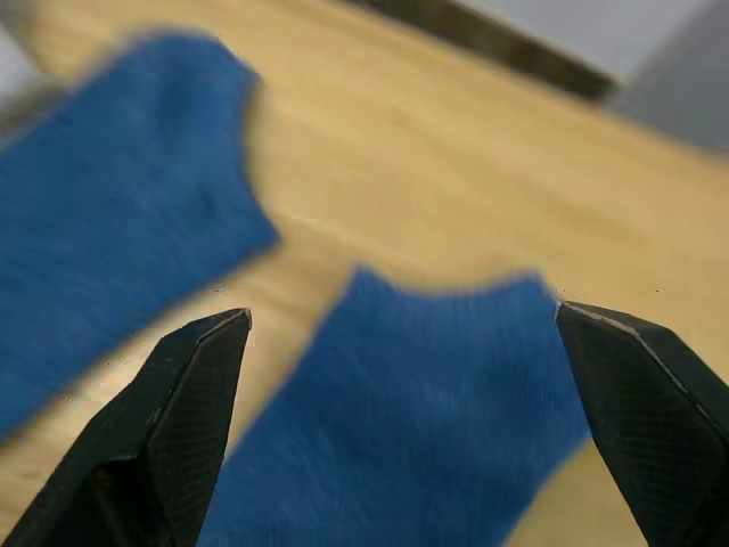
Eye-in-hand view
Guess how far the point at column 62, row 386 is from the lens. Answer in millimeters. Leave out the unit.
133
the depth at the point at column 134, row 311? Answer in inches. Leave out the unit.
5.6
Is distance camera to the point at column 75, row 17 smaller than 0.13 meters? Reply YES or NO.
NO
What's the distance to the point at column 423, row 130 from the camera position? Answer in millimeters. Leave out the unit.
186
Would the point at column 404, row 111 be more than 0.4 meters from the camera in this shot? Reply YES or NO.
NO
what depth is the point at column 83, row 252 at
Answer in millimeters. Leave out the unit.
145
